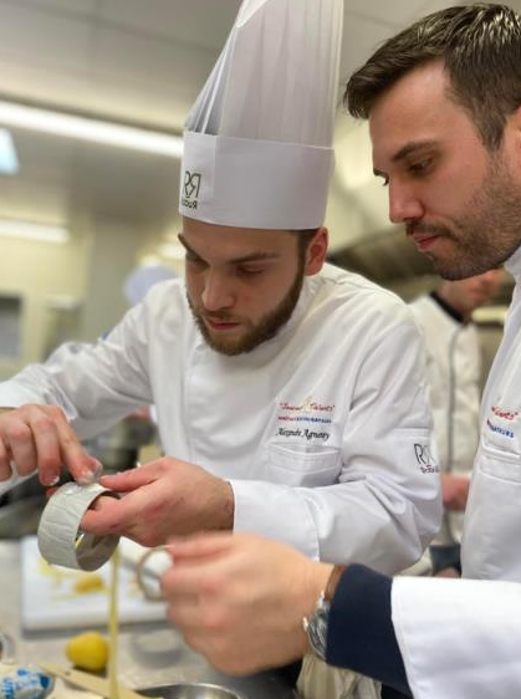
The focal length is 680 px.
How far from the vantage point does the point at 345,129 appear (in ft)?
3.32

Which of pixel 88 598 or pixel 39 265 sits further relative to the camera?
pixel 39 265

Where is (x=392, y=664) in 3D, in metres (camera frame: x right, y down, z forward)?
(0.11, 0.27, 0.58)

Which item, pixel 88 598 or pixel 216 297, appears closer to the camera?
pixel 216 297

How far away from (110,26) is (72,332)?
521 centimetres

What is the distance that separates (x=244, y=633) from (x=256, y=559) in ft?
0.21

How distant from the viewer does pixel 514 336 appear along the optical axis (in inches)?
35.4

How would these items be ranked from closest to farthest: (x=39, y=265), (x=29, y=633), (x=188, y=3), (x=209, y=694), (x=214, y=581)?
(x=214, y=581) → (x=209, y=694) → (x=29, y=633) → (x=188, y=3) → (x=39, y=265)

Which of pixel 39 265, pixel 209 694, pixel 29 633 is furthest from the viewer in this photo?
pixel 39 265

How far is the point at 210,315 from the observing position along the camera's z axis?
1057mm

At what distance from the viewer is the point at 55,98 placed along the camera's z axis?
2.69 m

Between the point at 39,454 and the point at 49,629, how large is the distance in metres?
0.62

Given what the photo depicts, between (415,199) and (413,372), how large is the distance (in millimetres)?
294

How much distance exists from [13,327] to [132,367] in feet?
23.6

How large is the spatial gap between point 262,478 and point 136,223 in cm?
328

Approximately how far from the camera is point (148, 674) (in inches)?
45.3

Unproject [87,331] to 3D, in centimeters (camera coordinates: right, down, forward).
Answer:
(-143, -15, 567)

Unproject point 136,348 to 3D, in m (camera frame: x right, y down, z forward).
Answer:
(-0.24, 0.00, 1.34)

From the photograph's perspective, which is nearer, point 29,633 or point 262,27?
point 262,27

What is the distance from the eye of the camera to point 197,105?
1029 millimetres

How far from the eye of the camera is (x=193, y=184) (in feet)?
3.30

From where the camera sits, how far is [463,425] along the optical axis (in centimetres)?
190

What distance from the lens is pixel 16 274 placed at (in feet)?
25.5
